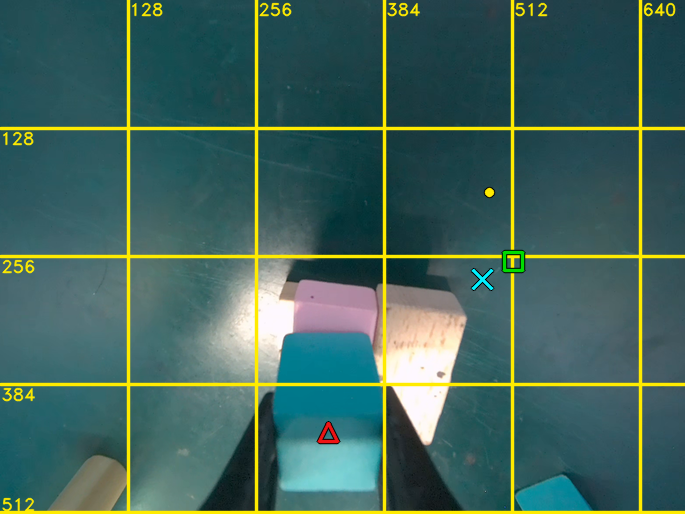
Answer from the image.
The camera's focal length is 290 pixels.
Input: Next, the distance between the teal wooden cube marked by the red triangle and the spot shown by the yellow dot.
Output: 0.095 metres.
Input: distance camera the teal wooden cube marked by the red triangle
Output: 0.079 metres.
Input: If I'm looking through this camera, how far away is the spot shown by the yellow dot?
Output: 0.116 metres.
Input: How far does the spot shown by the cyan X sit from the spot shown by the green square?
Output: 0.013 metres.
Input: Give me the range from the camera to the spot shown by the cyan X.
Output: 0.130 metres.
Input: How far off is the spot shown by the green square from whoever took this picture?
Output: 0.127 metres.
